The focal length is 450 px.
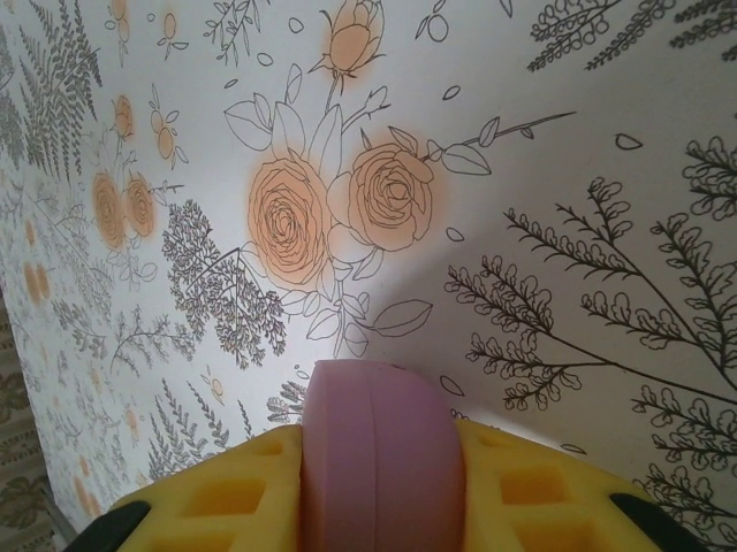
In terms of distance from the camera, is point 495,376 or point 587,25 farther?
point 495,376

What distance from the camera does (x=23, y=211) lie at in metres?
0.35

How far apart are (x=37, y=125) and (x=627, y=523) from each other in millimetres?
360

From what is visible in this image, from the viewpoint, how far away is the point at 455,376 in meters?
0.11

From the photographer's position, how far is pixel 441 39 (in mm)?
93

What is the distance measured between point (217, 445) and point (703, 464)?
184 millimetres

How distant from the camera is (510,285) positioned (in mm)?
94

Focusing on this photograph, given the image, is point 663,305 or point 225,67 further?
point 225,67

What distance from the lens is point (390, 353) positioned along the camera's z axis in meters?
0.12

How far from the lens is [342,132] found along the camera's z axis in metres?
0.12

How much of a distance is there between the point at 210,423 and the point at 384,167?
0.501 feet

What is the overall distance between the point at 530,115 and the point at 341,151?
5.0cm

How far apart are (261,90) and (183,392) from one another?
14.9 cm

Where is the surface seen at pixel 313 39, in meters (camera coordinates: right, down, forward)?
(-0.015, -0.061, 0.116)

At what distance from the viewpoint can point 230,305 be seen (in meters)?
0.17

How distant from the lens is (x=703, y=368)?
0.242 feet

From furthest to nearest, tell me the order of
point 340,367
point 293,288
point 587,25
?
point 293,288 > point 340,367 > point 587,25

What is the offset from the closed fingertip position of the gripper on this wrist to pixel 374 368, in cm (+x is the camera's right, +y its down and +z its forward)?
(-0.1, -1.6, 0.4)

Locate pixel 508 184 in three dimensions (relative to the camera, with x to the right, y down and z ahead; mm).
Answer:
(27, -18, 90)

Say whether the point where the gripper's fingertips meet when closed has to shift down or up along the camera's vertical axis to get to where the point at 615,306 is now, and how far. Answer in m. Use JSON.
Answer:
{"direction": "up", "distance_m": 0.030}

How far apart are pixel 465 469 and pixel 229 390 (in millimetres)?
129

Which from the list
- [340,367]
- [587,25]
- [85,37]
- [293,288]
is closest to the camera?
[587,25]

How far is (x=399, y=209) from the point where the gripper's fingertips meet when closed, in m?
0.05

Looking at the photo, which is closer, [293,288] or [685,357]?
[685,357]

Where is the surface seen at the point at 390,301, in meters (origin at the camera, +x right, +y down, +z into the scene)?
(0.005, 0.007, 0.116)

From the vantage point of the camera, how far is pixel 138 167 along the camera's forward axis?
7.81 inches

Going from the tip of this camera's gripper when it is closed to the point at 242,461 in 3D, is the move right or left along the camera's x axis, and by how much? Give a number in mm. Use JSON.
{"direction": "left", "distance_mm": 23}
